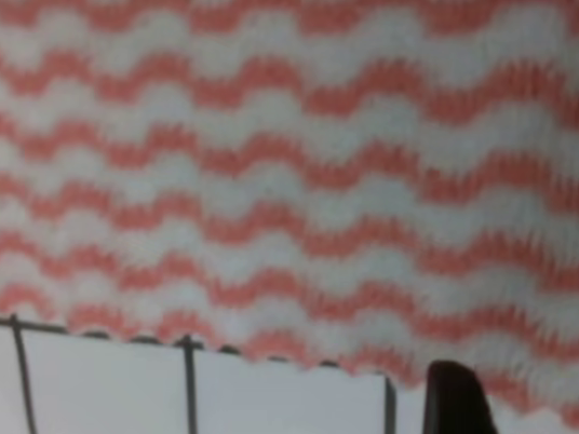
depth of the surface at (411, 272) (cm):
12.3
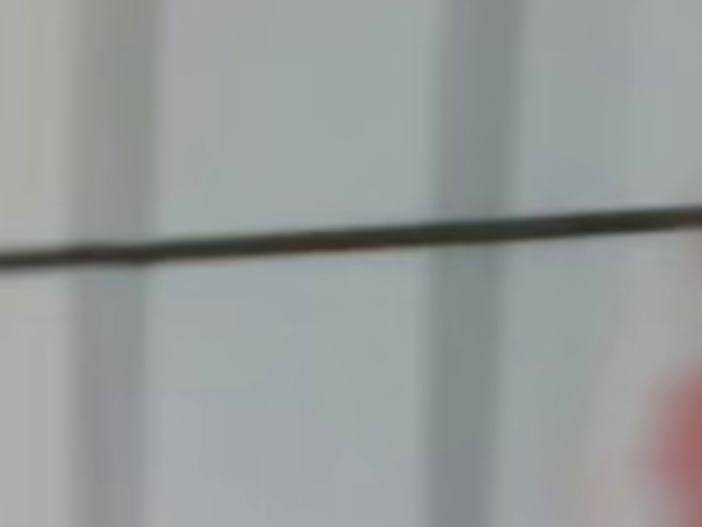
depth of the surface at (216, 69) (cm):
14.4
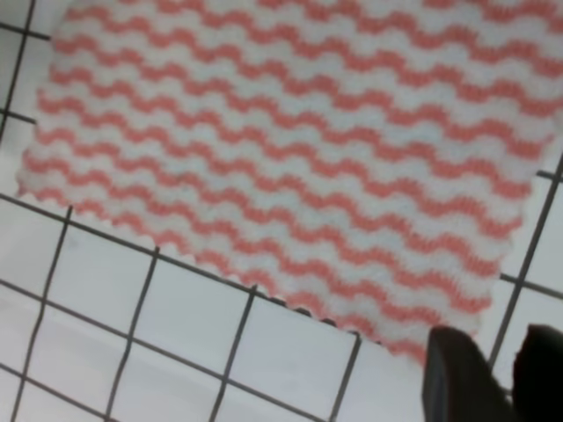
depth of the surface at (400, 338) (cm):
20.0
